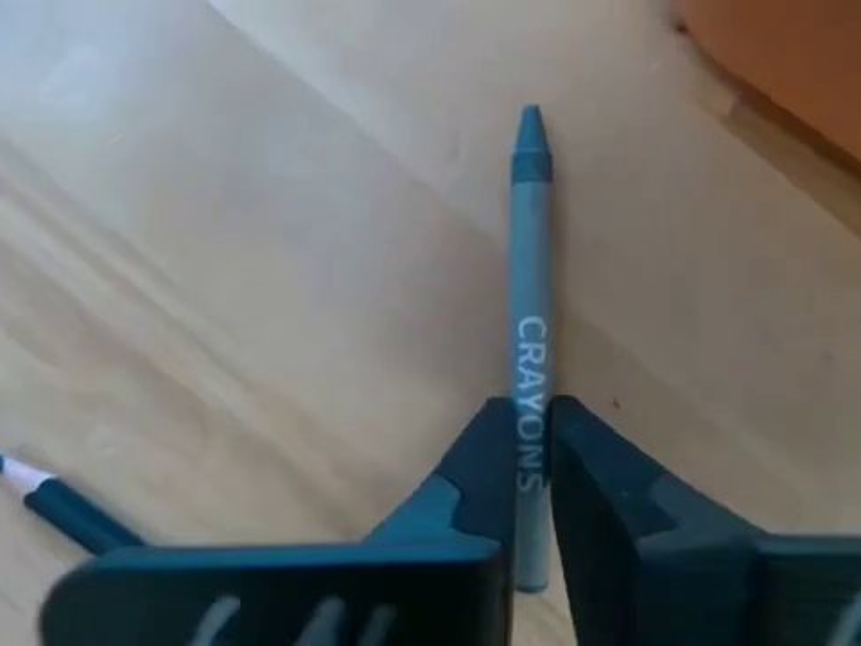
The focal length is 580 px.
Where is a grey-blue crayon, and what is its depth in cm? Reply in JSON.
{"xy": [528, 270], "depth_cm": 9.4}
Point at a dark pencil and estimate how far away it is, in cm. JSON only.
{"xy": [54, 503], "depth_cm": 10.1}
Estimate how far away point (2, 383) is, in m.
0.104
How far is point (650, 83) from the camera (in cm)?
9.7
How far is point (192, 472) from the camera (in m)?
0.103
